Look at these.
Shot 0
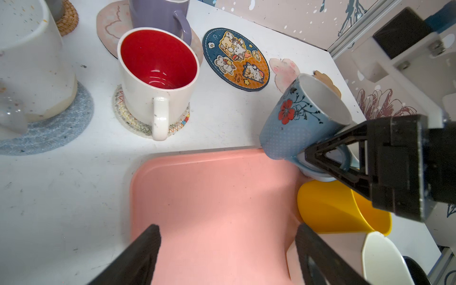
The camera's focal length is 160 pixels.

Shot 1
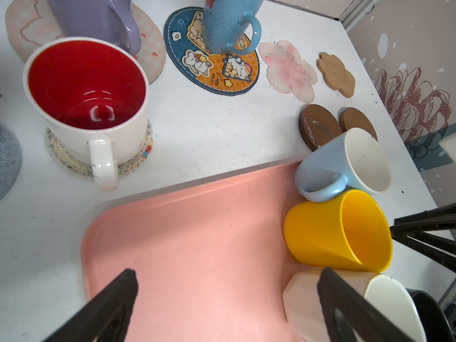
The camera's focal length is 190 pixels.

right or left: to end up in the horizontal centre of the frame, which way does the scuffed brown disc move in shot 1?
left
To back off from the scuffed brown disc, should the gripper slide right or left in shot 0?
right
